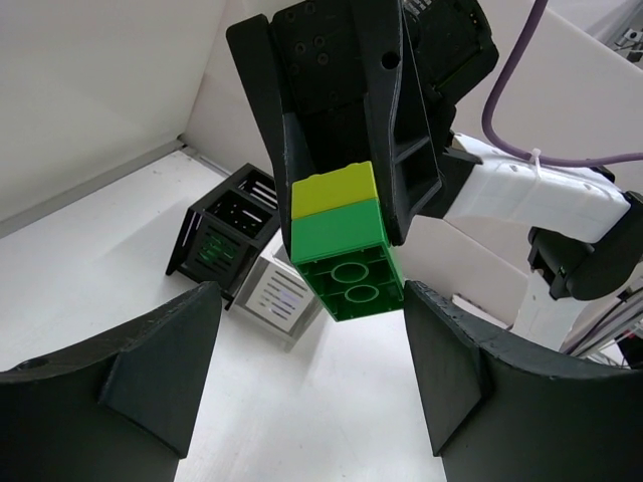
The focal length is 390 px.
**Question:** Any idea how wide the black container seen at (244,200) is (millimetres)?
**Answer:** 105mm

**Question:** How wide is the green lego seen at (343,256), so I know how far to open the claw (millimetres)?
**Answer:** 32mm

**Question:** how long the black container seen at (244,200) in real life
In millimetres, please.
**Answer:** 208mm

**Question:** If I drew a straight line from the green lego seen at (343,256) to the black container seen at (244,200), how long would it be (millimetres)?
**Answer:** 469mm

